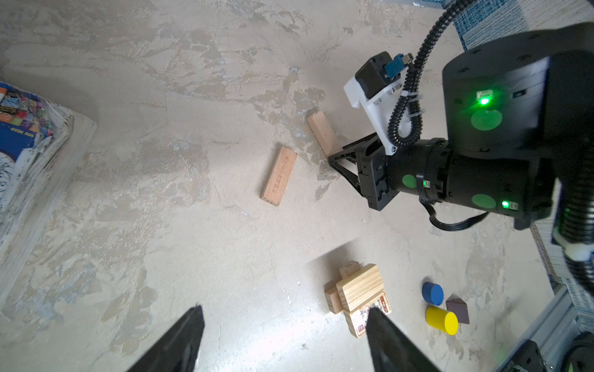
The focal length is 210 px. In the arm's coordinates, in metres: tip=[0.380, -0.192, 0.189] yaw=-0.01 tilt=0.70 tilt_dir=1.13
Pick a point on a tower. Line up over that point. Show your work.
Tower: at (360, 290)
Where the gripper would land: (235, 247)
Error right in the image ≈ 0.147 m
Error up in the image ≈ -0.050 m
Image right, in the arm's axes = (cos(yaw), sin(yaw)) = (cos(-0.01), sin(-0.01)) = (1.000, -0.010)
Image up, in the arm's axes = (-sin(yaw), cos(yaw)) = (0.010, 1.000)
Move = error right × image right + error up × image up = 0.147 × (1.000, -0.010) + (-0.050) × (0.010, 1.000) = (0.146, -0.051) m
New position = tip + move = (0.380, -0.192) + (0.146, -0.051) = (0.526, -0.243) m
Length of the move = √(0.146² + (-0.051)²) = 0.155 m
Lined up before moving (within 0.02 m)? 0.155 ≥ 0.02, so no
